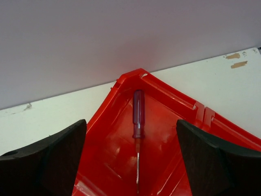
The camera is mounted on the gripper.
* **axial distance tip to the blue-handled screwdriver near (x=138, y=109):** 0.082 meters
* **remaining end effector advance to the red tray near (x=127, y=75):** 0.092 meters
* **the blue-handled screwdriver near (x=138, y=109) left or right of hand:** right
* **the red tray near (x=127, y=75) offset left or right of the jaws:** 0.005 meters to the left
